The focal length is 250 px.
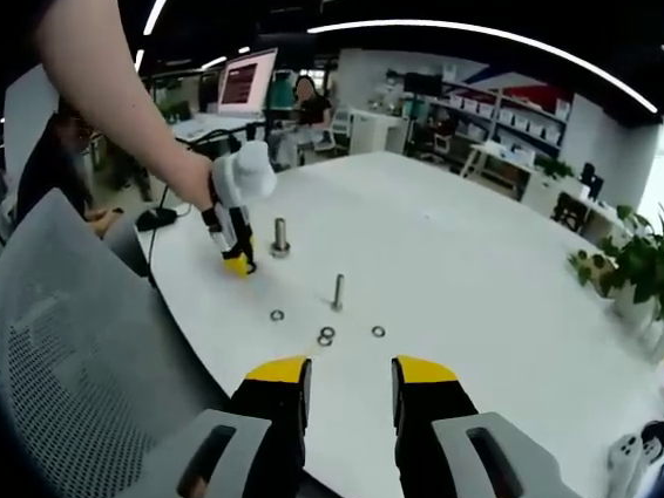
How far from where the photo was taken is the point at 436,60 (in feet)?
12.222

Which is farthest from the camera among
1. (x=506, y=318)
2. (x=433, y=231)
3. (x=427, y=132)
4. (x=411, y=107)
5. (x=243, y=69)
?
(x=427, y=132)

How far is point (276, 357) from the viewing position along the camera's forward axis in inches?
10.72

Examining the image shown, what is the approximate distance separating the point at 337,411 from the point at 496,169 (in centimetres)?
477.9

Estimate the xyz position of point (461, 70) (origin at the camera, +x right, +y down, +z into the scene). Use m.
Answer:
(2.604, -3.655, 3.560)

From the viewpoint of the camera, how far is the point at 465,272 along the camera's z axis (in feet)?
1.421

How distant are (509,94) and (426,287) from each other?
522.5 cm

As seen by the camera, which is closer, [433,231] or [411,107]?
[433,231]

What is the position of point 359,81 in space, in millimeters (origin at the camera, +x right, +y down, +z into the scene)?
(619, -3973, 4875)

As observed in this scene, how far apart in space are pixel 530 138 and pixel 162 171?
5.198 meters

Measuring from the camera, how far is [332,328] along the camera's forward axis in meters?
0.315

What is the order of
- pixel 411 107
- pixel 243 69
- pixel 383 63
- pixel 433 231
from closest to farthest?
pixel 433 231 → pixel 243 69 → pixel 411 107 → pixel 383 63

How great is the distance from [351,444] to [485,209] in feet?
2.654

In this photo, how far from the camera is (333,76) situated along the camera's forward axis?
205.43 inches

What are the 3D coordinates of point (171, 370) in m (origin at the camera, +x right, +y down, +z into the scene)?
(-0.200, 0.150, 0.232)

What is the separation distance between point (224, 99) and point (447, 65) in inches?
202.48

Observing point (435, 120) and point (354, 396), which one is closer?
point (354, 396)

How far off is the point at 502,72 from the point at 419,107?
7.294 ft

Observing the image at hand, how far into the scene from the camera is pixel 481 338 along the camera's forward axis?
1.004 ft

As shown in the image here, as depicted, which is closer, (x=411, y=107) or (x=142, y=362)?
(x=142, y=362)

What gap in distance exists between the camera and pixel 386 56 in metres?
4.238

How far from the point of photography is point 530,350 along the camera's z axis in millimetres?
275

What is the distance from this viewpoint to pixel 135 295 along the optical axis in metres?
0.283
